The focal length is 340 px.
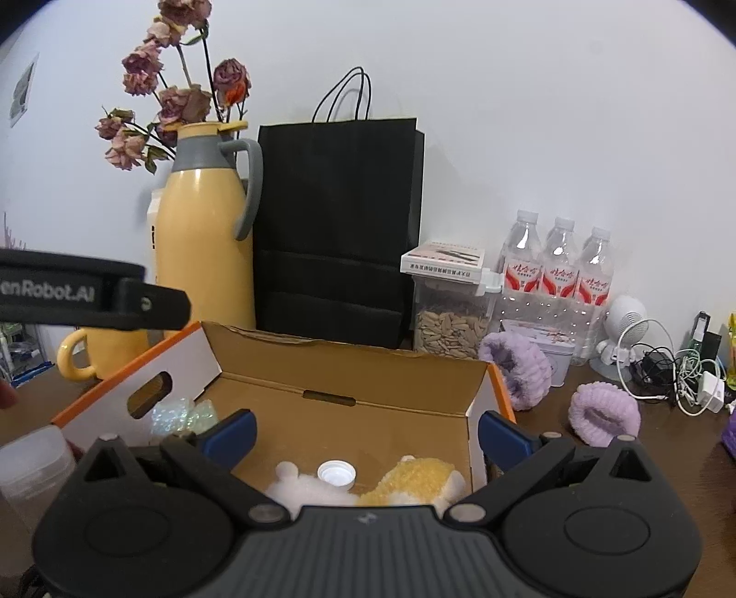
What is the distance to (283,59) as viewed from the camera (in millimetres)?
470

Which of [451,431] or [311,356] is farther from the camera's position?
[311,356]

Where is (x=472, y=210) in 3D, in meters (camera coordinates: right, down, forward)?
(0.164, -0.191, 0.499)

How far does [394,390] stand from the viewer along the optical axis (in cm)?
35.0

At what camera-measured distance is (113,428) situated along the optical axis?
0.728 feet

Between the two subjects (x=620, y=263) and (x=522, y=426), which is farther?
(x=620, y=263)

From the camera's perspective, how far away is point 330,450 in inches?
11.68

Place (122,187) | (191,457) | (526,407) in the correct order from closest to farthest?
(191,457) → (526,407) → (122,187)

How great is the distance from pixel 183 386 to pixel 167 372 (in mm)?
26

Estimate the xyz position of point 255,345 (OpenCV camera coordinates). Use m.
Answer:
(-0.123, 0.015, 0.362)

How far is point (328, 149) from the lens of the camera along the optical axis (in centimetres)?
42.6

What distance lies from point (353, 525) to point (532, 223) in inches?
19.89

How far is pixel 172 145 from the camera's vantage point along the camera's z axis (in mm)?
400

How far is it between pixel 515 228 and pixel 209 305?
1.471ft

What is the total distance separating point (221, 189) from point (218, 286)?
0.121 m

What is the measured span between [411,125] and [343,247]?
0.190 meters

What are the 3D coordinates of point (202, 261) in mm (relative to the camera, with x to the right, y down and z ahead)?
(-201, -85, 374)

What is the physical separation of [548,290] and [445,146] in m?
0.272

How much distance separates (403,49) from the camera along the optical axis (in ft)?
1.380

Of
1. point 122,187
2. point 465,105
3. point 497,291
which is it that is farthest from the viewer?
point 122,187

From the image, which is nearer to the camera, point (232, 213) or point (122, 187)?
point (232, 213)

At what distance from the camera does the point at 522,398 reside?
352 mm

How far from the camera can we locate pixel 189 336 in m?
0.340
